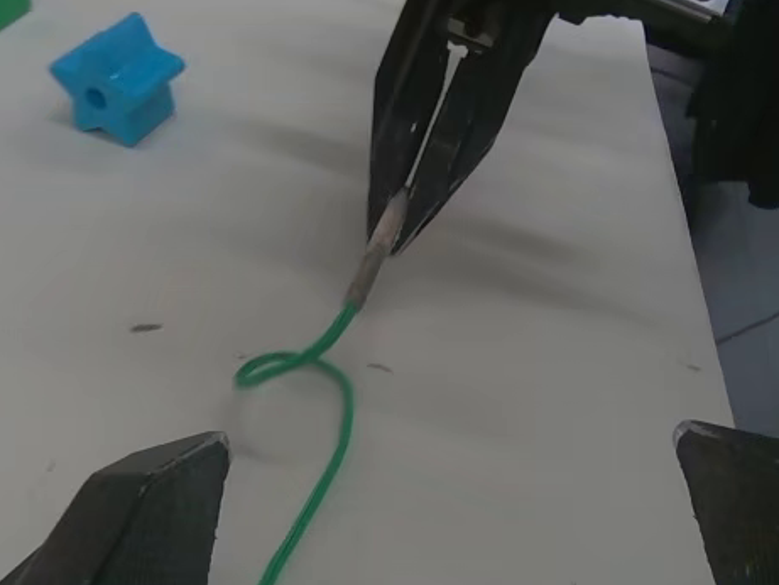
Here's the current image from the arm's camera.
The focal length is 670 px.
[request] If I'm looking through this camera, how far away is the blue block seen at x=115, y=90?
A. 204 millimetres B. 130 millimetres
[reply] A.
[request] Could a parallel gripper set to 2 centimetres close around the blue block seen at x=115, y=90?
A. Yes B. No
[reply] B.
